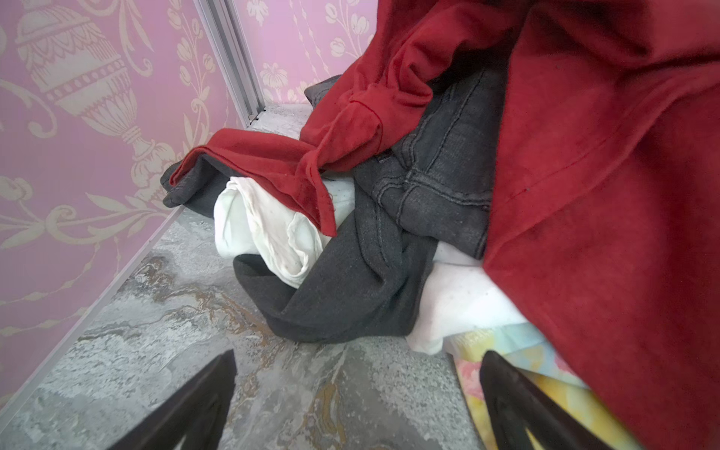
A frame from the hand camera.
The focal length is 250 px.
### Is the arm lined up on the white cloth at pixel (463, 302), give or take 29 millimetres? Return a boolean.
false

### Along the approach direction, how far is the pastel floral cloth at pixel (518, 342) past the fingertips? A rough figure will do.
26 millimetres

### left or right of the jaws: the large red cloth at pixel (603, 254)
right

### State whether the pastel floral cloth at pixel (518, 342) appears left or right of the gripper.
right

### By how much should the gripper move forward to bring its tips level with the white cloth at pixel (463, 302)? A rough figure will do.
39 millimetres

### how far forward along the gripper's pointing direction is the dark grey cloth at pixel (356, 297) relative to the finger tips
A rough figure will do.
47 millimetres

